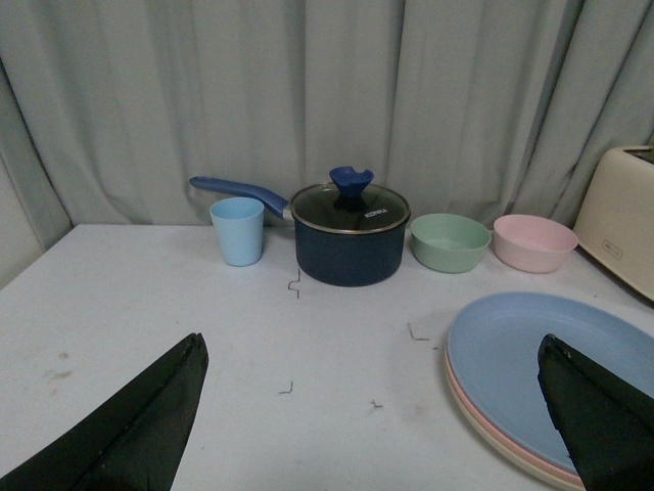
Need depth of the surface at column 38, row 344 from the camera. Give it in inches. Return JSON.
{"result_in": 18.2}

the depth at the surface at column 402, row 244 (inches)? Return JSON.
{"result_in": 22.7}

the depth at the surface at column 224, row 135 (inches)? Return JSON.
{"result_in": 23.4}

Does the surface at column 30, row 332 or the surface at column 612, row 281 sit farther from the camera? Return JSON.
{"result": "surface at column 612, row 281"}

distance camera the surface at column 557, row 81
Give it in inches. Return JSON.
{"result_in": 22.3}

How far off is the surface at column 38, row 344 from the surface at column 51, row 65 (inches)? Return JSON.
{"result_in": 14.2}

